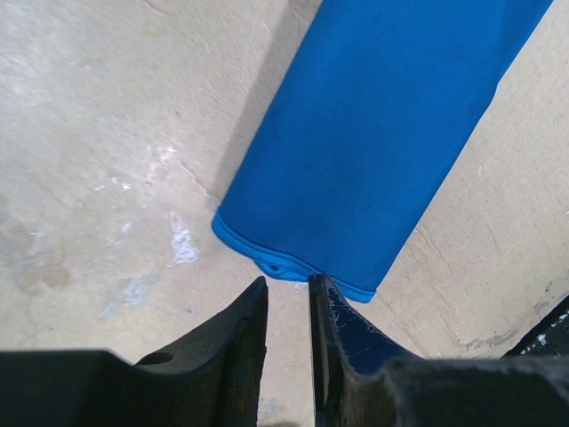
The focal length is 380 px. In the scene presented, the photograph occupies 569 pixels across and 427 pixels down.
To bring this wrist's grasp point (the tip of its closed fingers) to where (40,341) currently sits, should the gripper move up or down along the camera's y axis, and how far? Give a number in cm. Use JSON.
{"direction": "down", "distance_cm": 4.0}

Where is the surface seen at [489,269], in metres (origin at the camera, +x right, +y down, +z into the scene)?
(0.131, 0.035, 0.233)

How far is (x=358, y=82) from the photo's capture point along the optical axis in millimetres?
146

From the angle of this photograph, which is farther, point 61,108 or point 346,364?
point 61,108

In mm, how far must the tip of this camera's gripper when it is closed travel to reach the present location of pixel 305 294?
75

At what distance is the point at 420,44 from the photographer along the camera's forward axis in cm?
14.4

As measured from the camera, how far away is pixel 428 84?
0.495ft

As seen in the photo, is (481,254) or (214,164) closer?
(214,164)

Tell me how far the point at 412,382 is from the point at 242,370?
5.9cm

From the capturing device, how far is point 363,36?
0.459ft

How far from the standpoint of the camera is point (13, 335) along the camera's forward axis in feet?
0.668

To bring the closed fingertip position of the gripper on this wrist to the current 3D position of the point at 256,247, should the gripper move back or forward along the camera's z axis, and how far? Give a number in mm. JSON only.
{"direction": "forward", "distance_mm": 28}

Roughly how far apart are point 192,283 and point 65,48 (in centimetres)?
11.8

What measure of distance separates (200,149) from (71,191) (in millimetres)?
59

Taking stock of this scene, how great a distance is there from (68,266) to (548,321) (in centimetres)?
31.4

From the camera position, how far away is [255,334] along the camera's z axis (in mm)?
101

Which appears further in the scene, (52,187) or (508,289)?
(508,289)

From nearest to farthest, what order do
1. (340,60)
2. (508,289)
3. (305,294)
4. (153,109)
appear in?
(340,60) < (153,109) < (305,294) < (508,289)

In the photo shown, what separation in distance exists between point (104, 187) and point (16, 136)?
3.7 centimetres

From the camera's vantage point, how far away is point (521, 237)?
0.741 ft

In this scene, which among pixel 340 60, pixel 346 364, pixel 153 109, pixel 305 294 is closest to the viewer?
pixel 346 364

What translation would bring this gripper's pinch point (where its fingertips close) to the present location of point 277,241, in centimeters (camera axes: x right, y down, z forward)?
(-0.7, -1.4, 2.9)

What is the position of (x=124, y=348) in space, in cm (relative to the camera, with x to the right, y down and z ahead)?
(-8.9, 7.5, 21.8)

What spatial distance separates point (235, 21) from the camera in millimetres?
152

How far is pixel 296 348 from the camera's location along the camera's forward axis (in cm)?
23.9

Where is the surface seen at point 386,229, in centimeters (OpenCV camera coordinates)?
(5.0, 0.8, 18.3)

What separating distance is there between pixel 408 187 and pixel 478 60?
0.197 feet
